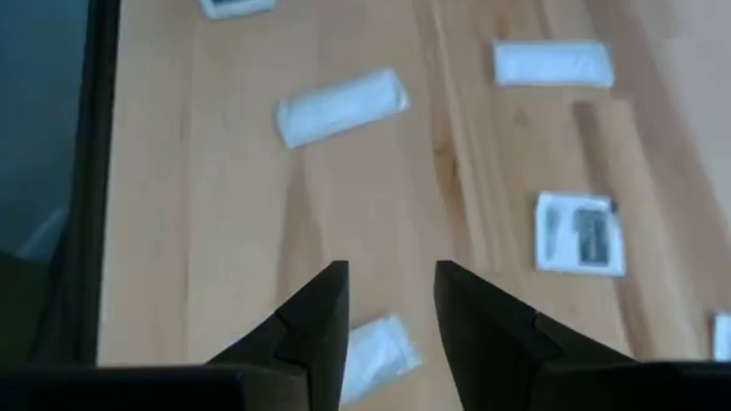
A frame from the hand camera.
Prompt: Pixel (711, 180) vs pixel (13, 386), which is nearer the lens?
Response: Pixel (13, 386)

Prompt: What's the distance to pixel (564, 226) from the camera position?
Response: 0.263 meters

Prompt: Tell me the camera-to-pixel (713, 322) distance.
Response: 0.253 meters

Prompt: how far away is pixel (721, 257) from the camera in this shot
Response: 0.265 meters

